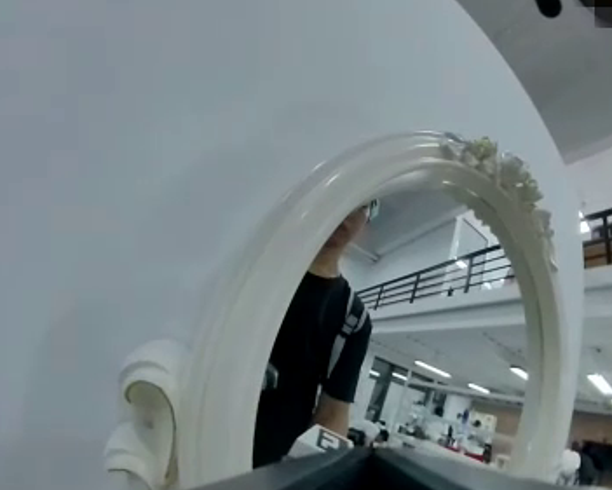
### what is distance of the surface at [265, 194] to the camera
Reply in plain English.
Its depth is about 23.4 centimetres.

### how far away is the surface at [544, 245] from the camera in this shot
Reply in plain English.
Close to 32.6 centimetres.

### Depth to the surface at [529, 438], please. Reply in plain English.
I'd estimate 25.2 centimetres.

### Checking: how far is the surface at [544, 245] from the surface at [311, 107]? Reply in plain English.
Roughly 40.2 centimetres.

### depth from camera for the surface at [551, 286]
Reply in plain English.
Depth: 31.6 centimetres.

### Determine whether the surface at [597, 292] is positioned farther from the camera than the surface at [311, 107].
yes

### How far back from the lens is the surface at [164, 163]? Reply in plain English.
Maybe 21.9 centimetres.

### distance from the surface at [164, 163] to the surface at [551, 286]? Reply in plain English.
~54.1 centimetres

